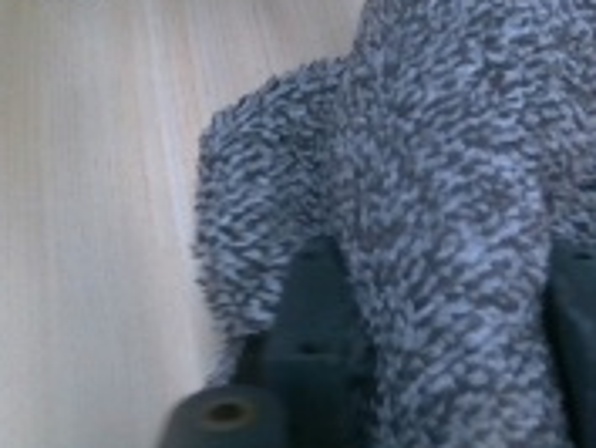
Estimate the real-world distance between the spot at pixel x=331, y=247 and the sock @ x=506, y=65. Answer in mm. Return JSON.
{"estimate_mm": 30}
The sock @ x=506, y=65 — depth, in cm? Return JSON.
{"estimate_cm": 8.2}
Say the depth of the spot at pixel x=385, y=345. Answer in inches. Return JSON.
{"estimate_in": 2.9}
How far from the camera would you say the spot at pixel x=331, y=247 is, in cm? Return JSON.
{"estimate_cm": 9.2}
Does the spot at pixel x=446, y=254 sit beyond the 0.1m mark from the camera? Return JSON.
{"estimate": false}
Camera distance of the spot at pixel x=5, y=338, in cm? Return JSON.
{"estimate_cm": 15.5}
